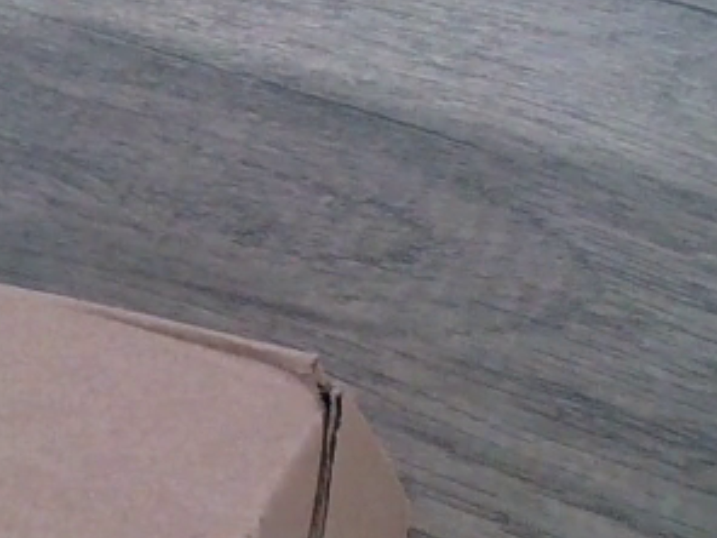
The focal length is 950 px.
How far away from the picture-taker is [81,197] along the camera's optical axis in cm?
22.0

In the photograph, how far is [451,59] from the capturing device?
0.220 meters

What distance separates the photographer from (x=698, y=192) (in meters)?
0.203

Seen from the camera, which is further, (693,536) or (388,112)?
(388,112)

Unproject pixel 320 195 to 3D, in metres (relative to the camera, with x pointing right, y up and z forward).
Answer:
(-0.009, 0.016, 0.213)

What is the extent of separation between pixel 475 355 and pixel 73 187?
10.1 centimetres

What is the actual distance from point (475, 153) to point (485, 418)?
0.190ft

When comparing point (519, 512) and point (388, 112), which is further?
point (388, 112)

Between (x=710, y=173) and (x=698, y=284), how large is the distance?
0.024 m

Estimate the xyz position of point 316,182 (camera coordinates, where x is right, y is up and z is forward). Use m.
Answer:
(-0.010, 0.019, 0.214)

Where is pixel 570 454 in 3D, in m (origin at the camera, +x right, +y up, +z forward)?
(0.041, -0.037, 0.188)

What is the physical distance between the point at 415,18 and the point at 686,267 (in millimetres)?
82

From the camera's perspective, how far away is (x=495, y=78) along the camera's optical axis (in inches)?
8.55

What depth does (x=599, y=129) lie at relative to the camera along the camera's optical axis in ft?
0.690

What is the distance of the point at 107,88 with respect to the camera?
0.752 ft

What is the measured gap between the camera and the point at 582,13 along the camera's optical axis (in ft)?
0.721

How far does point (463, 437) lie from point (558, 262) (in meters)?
0.041

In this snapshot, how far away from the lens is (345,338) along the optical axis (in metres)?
0.202

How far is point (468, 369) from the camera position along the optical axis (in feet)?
0.644
